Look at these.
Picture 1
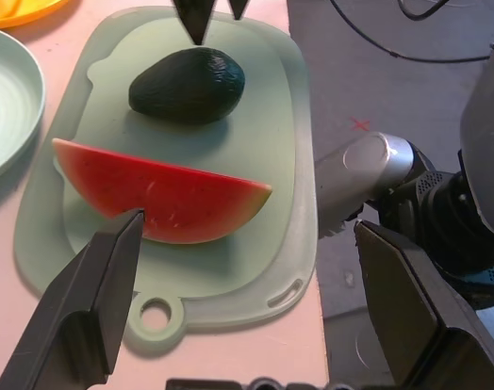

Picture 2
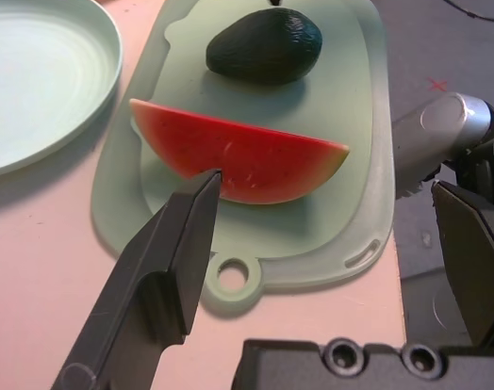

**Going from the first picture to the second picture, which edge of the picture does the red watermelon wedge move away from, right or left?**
Left.

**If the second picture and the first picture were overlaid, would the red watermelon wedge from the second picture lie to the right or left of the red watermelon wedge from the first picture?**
Right.

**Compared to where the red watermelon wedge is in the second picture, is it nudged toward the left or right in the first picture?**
Left.

